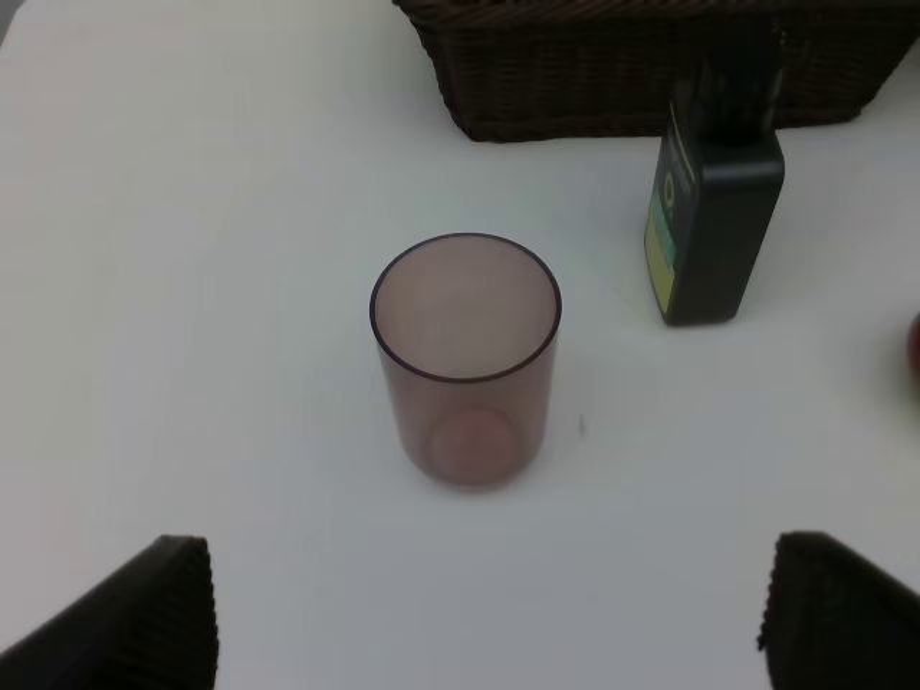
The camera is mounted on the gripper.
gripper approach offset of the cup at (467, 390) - 18.1 cm.
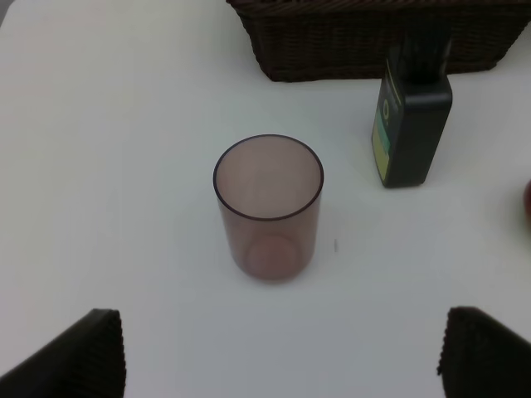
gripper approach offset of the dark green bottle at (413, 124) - 26.3 cm.
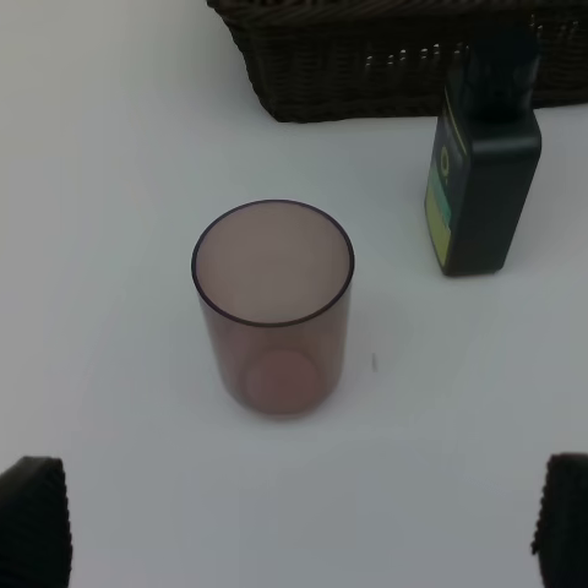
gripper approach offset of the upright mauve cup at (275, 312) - 24.9 cm.
